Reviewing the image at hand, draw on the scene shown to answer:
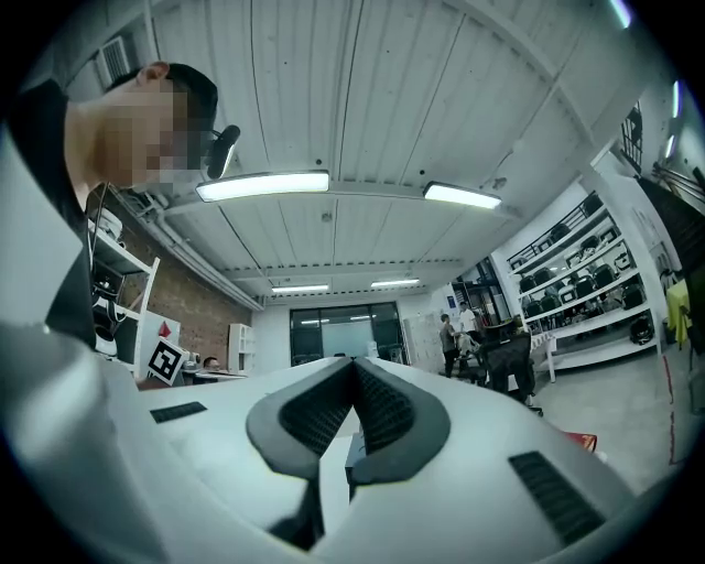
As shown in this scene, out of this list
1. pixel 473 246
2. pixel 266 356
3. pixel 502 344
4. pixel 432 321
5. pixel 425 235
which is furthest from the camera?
pixel 432 321

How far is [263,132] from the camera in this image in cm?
111.8

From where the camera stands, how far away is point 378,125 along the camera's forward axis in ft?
3.973

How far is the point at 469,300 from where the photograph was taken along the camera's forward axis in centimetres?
493.5

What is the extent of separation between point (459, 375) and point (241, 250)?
171.27 inches

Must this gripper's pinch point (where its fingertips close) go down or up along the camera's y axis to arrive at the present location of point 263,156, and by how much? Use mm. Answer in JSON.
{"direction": "up", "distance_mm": 1257}

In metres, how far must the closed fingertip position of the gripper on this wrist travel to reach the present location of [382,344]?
5.150

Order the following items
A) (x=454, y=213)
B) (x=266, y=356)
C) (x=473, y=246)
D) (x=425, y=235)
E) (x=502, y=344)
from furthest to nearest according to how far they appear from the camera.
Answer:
(x=266, y=356)
(x=473, y=246)
(x=425, y=235)
(x=454, y=213)
(x=502, y=344)

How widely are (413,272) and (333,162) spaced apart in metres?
3.318

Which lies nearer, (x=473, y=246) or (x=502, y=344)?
(x=502, y=344)

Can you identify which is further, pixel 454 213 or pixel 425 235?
pixel 425 235

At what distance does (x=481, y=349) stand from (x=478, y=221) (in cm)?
238.7

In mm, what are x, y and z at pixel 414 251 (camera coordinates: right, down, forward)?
(1318, -550, 3398)

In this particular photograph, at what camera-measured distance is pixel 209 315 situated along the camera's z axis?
264.3 cm

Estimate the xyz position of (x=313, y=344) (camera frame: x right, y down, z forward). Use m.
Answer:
(-1.138, 1.934, 4.576)

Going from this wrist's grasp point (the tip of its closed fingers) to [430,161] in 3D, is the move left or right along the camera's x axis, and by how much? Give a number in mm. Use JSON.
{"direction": "right", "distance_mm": 884}

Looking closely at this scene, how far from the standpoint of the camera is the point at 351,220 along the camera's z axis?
239.5cm

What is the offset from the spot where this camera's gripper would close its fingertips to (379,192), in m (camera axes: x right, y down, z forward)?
(0.303, -0.996, 1.605)

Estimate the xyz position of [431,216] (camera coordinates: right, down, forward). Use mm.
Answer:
(1253, -976, 2431)

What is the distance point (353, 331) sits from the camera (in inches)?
193.33

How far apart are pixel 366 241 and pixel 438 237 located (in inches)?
56.87

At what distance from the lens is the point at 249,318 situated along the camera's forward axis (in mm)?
4354

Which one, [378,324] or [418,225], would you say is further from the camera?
[378,324]

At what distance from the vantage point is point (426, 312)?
519.7 cm

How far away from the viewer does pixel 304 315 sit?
4900 mm

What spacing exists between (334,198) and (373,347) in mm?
3978

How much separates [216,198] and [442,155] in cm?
237.9
